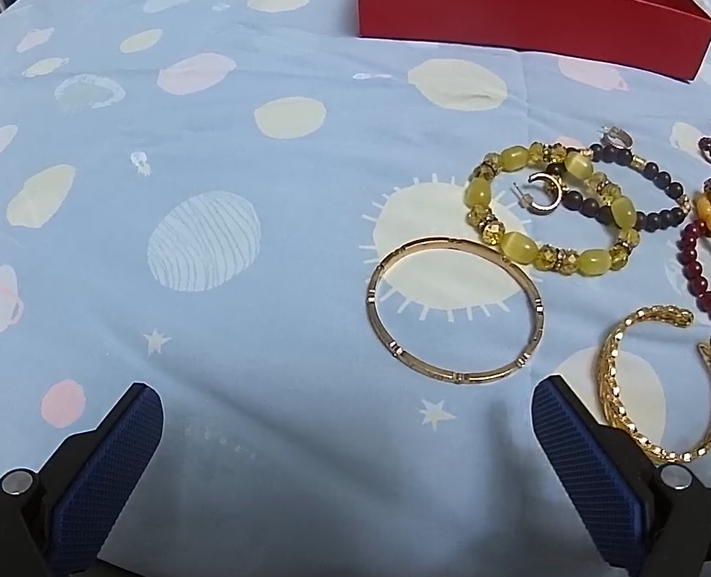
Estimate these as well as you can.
[request] I want the depth gap: how far behind the spot at pixel [41, 268] is the spot at pixel [482, 87], in meters? Return JSON.
[reply] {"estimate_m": 0.05}
[request] I want to know how far the spot at pixel [348, 347] is from the camera. Report lengths in meters. Return JSON.
[reply] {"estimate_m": 0.15}
[request] Work out which of the spot at pixel [521, 536] and the spot at pixel [417, 181] is closer to the camera. Return JSON.
[reply] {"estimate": "spot at pixel [521, 536]"}
[request] How far is the spot at pixel [146, 472] to the spot at pixel [521, 536], in meters? Return JSON.
[reply] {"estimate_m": 0.12}
[request] Determine whether the spot at pixel [331, 424] is located at a distance greater than 0.1 m from the camera. Return JSON.
[reply] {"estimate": true}
[request] What is the distance between the camera and the spot at pixel [146, 472], in meters? Return JSON.
[reply] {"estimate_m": 0.13}
[request] How far apart are the spot at pixel [417, 181] and the spot at pixel [348, 347] in real space, point to point, in meters? Return JSON.
[reply] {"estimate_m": 0.08}
